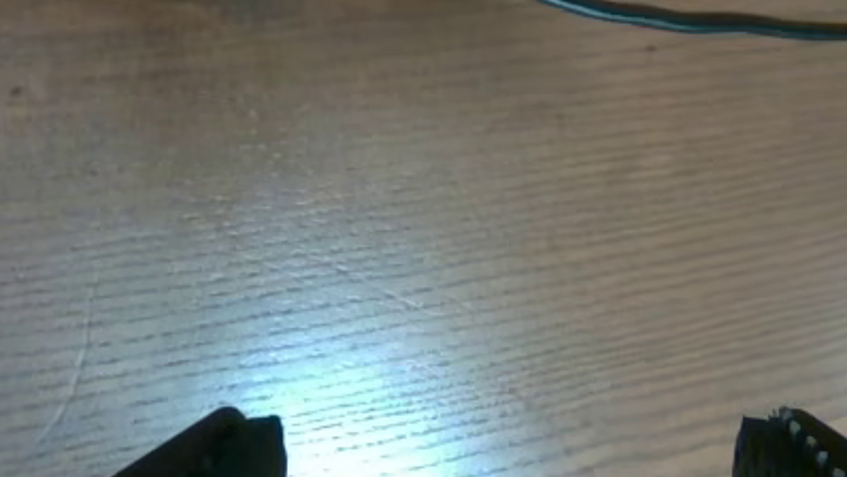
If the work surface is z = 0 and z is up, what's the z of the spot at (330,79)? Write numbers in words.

Zero centimetres.

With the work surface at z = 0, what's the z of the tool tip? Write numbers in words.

Eleven centimetres.

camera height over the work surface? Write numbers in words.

Twenty centimetres.

